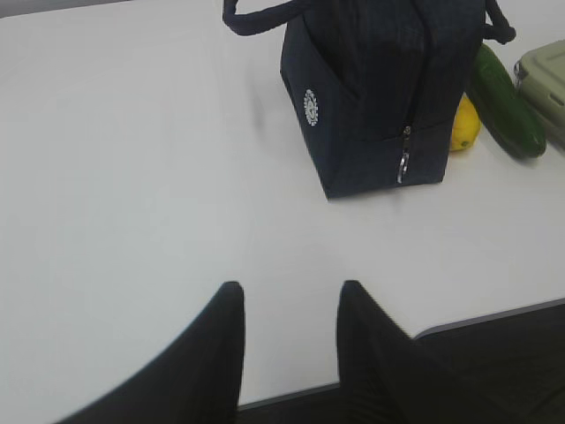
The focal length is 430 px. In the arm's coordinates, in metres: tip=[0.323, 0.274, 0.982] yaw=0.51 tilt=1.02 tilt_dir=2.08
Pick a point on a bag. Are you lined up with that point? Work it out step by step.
Bag: at (371, 106)
Where the gripper would land if it went straight down: below the picture
Gap right in the picture ≈ 0.067 m
Gap up in the picture ≈ 0.225 m
Picture right, in the arm's axes = (cos(yaw), sin(yaw)) = (cos(0.51), sin(0.51)) = (0.873, 0.488)
Picture up, in the arm's axes = (-sin(yaw), cos(yaw)) = (-0.488, 0.873)
Move = gap right × picture right + gap up × picture up = 0.067 × (0.873, 0.488) + 0.225 × (-0.488, 0.873) = (-0.051, 0.229) m
Goal = tip + move = (0.323, 0.274) + (-0.051, 0.229) = (0.272, 0.503) m
Length of the move = √((-0.051)² + 0.229²) = 0.235 m
Lined up (within 0.02 m)? 0.235 ≥ 0.02, so no
